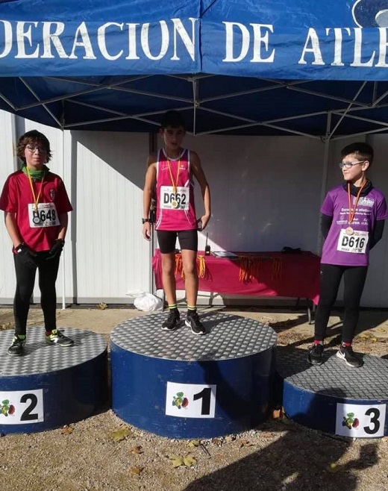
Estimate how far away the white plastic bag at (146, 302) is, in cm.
526.6
